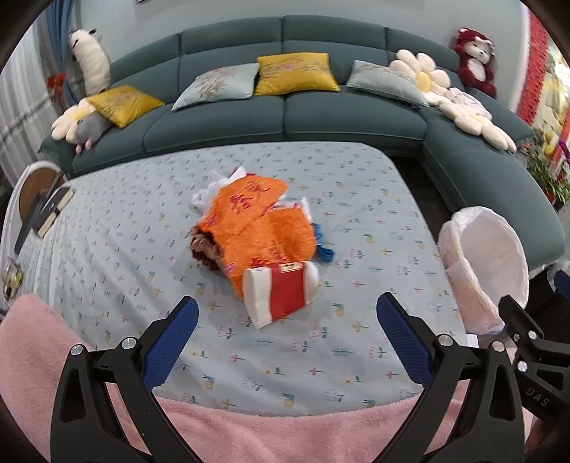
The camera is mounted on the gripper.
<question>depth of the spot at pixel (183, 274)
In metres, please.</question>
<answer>0.308</answer>
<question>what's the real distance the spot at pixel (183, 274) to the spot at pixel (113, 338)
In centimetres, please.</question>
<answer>16.7</answer>
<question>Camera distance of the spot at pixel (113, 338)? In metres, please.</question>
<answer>0.231</answer>
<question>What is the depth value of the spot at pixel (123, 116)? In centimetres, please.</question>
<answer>86.8</answer>
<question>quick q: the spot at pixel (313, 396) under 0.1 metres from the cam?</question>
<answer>No</answer>
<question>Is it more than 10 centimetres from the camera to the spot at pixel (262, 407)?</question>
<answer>Yes</answer>
